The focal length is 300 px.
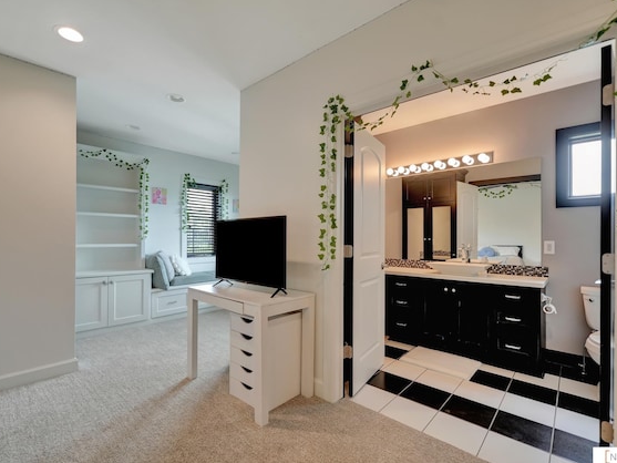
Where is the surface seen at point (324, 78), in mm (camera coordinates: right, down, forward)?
(126, -1181, 2327)

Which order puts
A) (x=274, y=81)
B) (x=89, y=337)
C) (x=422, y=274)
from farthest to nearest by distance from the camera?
(x=89, y=337) > (x=422, y=274) > (x=274, y=81)

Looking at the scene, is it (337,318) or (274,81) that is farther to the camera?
(274,81)

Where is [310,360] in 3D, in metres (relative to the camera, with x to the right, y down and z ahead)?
(0.02, 1.01, 2.36)

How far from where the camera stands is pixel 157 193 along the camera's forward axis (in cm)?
503

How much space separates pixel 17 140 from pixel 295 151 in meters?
2.28

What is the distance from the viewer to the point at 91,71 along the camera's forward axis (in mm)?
2731

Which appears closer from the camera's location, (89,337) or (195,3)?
(195,3)

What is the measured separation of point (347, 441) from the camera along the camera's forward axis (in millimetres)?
1811

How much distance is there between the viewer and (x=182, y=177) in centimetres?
535

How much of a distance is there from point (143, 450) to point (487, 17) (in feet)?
9.98

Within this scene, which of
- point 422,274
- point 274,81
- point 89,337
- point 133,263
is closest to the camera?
point 274,81

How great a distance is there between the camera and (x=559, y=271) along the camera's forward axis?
8.87ft

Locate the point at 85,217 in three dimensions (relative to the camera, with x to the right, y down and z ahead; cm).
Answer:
(-306, -19, 431)

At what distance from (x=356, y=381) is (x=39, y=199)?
3.05m

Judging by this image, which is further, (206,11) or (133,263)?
(133,263)

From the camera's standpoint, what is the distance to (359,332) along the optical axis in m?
2.44

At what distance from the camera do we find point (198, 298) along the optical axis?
2596 millimetres

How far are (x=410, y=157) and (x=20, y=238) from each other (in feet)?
13.0

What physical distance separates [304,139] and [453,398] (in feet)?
7.61

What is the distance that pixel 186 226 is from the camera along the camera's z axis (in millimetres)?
5385

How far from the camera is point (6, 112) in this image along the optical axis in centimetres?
254

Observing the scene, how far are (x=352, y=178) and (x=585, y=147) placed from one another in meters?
2.16
